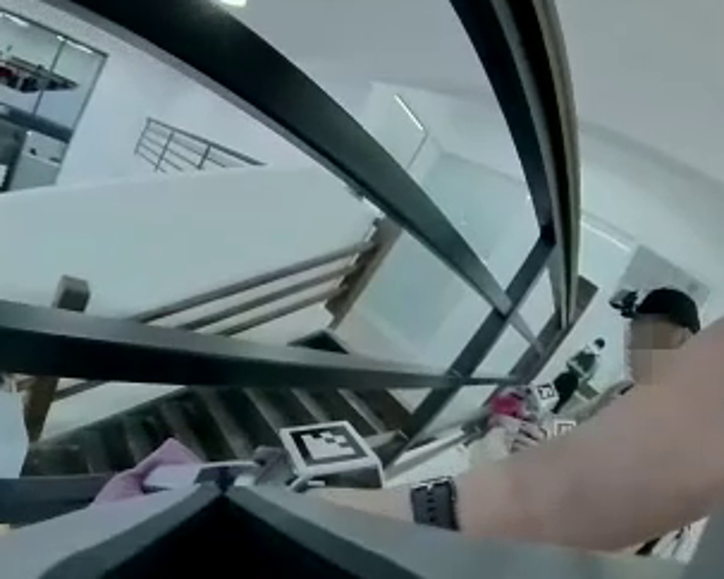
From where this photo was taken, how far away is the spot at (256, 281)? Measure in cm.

224.6 cm

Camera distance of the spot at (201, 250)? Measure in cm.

185.7 cm

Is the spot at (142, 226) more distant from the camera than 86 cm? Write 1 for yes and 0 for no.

1

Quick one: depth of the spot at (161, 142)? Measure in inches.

211.5 in

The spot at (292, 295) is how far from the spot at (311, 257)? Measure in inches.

12.0 in

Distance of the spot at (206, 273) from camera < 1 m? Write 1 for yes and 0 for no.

0

